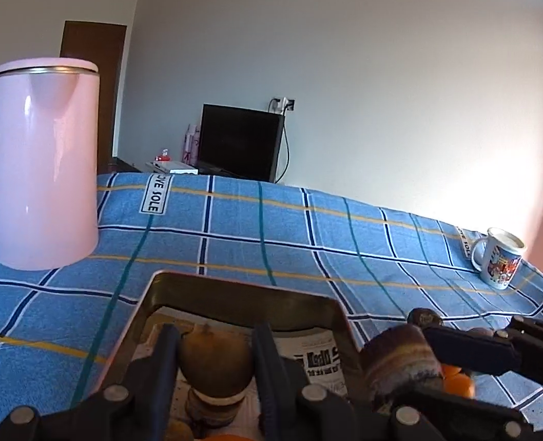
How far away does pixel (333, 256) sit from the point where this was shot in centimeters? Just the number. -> 44.6
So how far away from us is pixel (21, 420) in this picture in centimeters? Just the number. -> 4.6
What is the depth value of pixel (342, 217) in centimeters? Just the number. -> 51.6
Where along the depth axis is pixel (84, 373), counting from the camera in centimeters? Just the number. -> 15.8
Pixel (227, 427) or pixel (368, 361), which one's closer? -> pixel (368, 361)
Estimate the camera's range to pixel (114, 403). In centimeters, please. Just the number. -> 6.2
